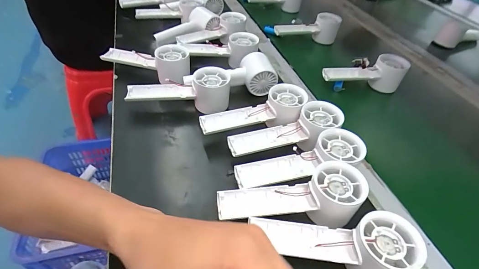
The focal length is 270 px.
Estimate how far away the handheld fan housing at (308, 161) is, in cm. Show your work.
Endpoints: (234, 175), (364, 142)
Physical span ~ 16.4 cm
Span in pixels = sqrt((364 - 234)**2 + (175 - 142)**2) = 134 px
Depth = focal length * physical span / span in pixels = 270 * 16.4 / 134 = 33.0 cm
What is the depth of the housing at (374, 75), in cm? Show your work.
Endpoints: (322, 70), (406, 73)
Physical span ~ 16.3 cm
Span in pixels = sqrt((406 - 322)**2 + (73 - 70)**2) = 84 px
Depth = focal length * physical span / span in pixels = 270 * 16.3 / 84 = 52.4 cm
